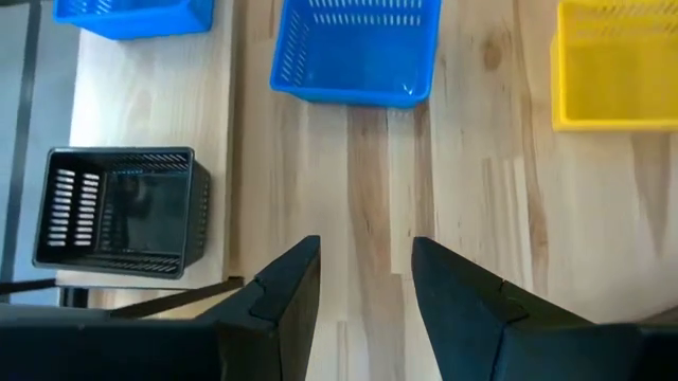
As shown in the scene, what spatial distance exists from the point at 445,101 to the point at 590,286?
0.225 metres

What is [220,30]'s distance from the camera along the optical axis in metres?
0.372

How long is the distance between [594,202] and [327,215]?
26.0 cm

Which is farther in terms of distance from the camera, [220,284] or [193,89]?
[193,89]

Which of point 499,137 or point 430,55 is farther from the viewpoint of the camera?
point 499,137

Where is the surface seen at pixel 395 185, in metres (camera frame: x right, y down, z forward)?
(0.057, -0.008, 0.360)

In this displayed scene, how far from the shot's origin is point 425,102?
36.5 cm

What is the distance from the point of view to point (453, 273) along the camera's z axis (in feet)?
0.257

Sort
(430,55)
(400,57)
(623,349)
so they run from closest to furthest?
(623,349)
(430,55)
(400,57)

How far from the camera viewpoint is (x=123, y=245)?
362 millimetres

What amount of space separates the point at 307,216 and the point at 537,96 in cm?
26.7

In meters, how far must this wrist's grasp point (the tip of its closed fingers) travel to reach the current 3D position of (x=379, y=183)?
0.257

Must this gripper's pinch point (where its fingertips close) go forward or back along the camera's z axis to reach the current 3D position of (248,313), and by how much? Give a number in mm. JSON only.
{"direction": "back", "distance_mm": 50}

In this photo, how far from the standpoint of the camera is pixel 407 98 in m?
0.314

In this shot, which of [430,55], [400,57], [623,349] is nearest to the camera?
[623,349]

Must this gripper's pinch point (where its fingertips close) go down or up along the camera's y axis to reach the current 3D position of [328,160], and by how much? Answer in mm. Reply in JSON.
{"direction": "up", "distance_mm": 56}

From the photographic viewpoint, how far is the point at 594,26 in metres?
0.338

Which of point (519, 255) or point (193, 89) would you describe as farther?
point (193, 89)

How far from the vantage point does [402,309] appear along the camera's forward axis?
344 mm

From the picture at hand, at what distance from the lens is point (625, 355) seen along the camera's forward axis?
0.037 meters

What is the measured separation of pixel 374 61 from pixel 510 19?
0.148m

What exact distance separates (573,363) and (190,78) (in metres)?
0.408

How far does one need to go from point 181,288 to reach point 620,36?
505 millimetres

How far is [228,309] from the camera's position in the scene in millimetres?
62

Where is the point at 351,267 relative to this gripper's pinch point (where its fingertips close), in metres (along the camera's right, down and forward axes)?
(0.000, 0.058, 0.248)

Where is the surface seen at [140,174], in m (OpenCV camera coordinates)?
(-0.217, -0.021, 0.368)

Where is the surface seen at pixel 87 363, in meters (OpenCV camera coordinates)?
(-0.026, 0.017, 0.035)
